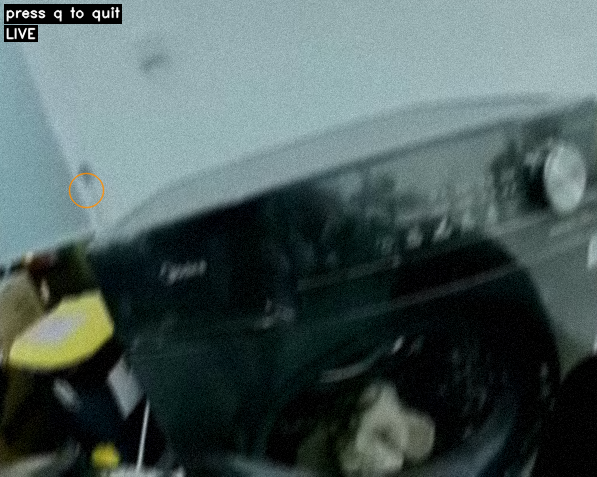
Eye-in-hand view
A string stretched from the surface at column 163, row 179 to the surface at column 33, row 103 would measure 75.7 cm.
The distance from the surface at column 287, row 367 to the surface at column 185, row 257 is 15.7 cm.
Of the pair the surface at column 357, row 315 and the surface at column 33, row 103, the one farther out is the surface at column 33, row 103.
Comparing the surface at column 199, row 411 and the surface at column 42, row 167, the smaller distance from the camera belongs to the surface at column 199, row 411.
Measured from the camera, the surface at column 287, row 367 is 36.4 cm away.
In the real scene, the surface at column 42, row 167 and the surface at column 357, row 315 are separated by 143.7 cm, point to point.
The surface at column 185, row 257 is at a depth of 32.0 cm.
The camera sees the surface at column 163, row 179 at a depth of 99.9 cm.
